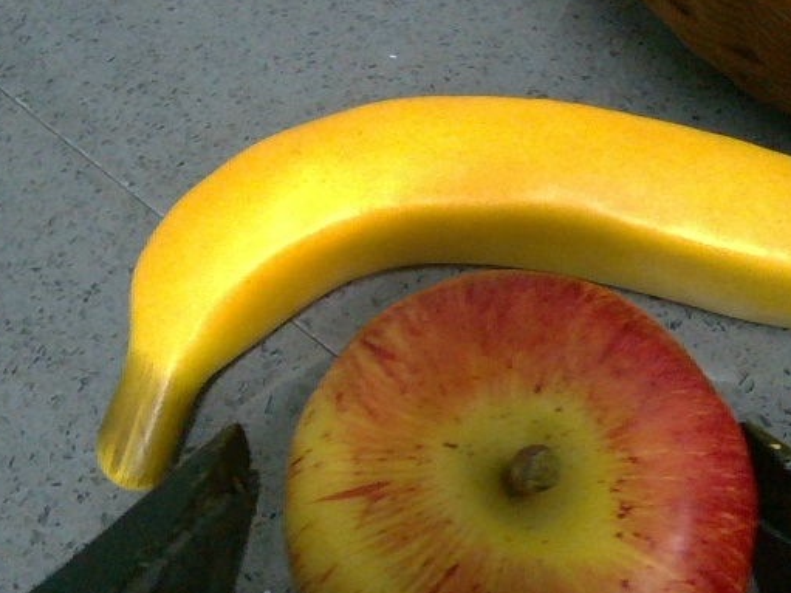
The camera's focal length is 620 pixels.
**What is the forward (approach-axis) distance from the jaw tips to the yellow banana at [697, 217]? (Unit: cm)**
4.6

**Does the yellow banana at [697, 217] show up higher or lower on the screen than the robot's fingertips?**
higher

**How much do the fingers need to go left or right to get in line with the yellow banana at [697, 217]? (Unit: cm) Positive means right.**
+5.0

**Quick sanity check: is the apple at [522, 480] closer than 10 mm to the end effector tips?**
no

